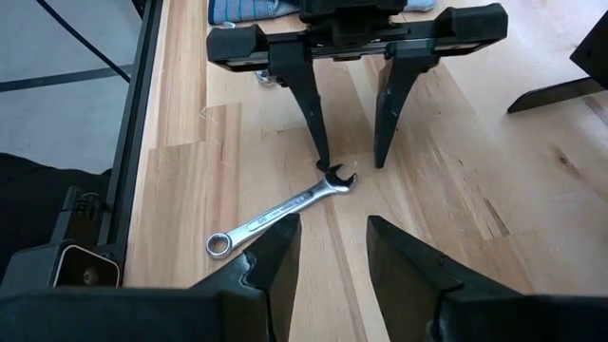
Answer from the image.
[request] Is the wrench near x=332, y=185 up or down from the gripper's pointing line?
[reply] Down.
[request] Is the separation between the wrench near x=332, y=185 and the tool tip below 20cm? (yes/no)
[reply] Yes.
